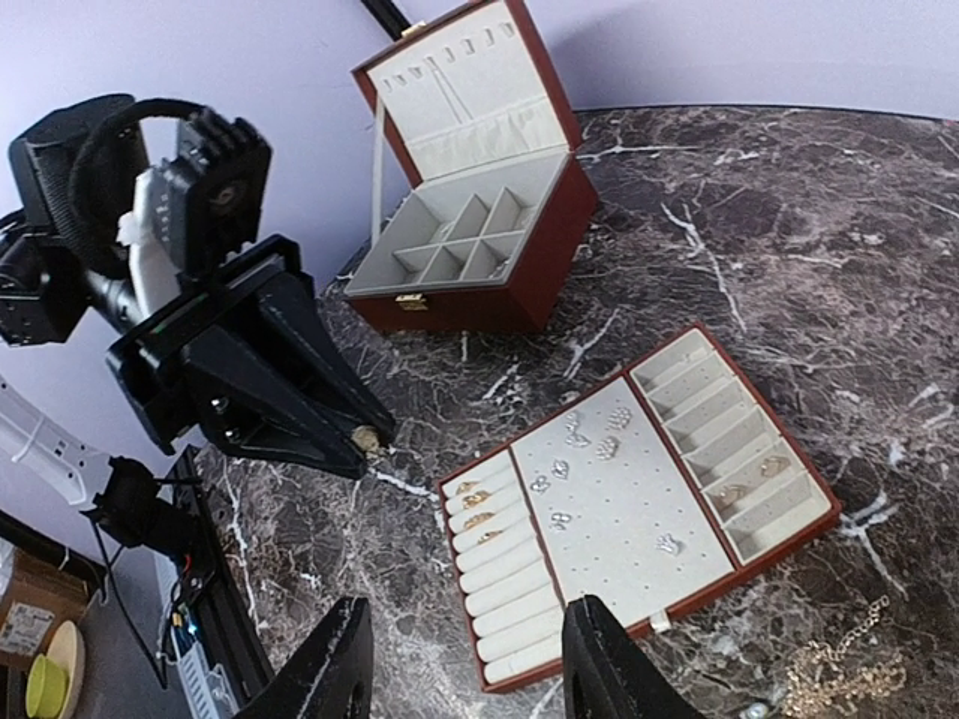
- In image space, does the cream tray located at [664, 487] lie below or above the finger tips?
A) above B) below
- A)
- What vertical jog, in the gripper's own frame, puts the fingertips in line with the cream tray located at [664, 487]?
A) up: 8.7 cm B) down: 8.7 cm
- B)
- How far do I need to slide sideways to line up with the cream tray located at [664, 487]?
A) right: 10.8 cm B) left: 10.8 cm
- A)
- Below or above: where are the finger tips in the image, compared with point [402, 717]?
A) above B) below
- A)
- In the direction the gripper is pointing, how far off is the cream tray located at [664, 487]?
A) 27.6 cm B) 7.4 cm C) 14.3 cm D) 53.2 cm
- C)
